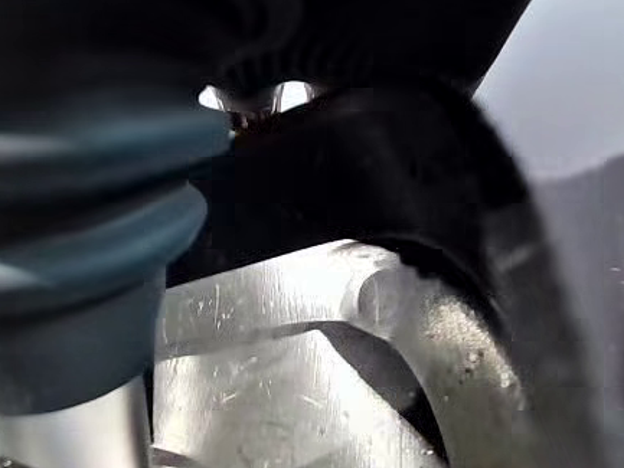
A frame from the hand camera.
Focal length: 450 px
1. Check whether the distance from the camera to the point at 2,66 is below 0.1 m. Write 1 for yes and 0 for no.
1
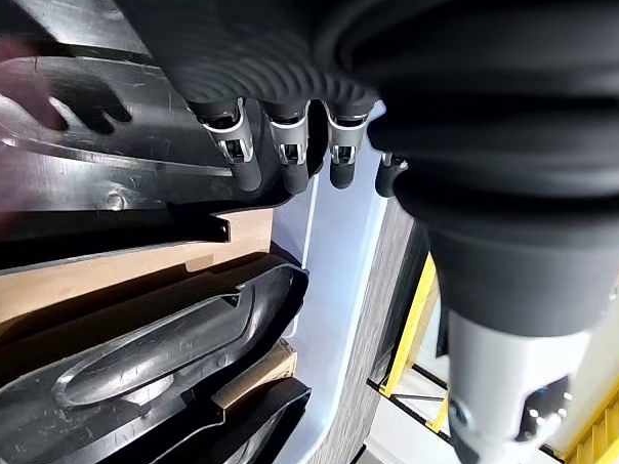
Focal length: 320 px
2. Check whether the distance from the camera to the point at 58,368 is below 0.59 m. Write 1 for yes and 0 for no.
1
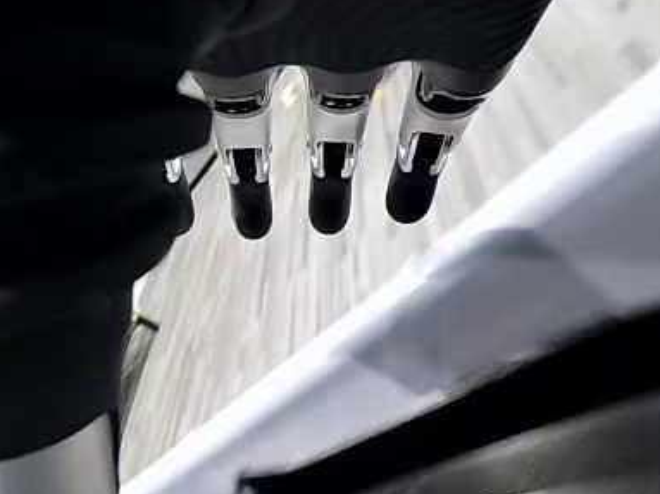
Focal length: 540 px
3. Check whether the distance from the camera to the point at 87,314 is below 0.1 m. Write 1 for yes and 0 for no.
1
